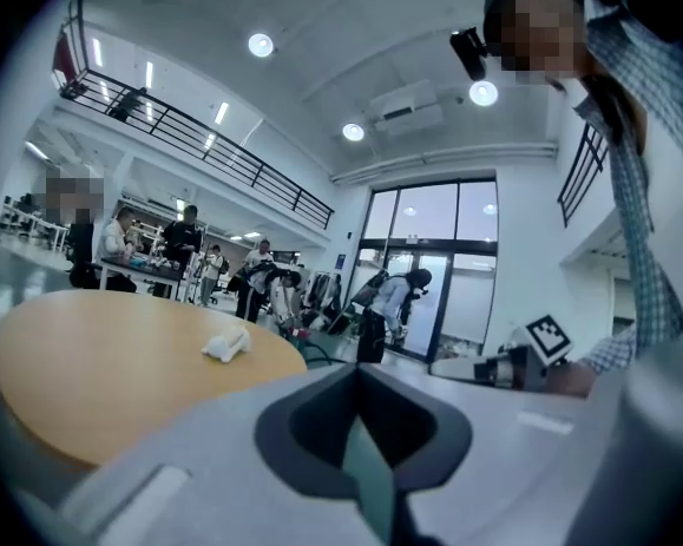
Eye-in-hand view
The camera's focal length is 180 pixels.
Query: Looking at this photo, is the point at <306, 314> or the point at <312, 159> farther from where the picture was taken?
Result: point at <312, 159>
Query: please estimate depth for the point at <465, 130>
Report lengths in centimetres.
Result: 292
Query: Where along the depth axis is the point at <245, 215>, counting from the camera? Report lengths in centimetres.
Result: 375
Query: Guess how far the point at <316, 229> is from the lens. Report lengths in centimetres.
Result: 459
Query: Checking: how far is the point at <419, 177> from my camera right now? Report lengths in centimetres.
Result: 385
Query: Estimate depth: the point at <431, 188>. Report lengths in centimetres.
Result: 395
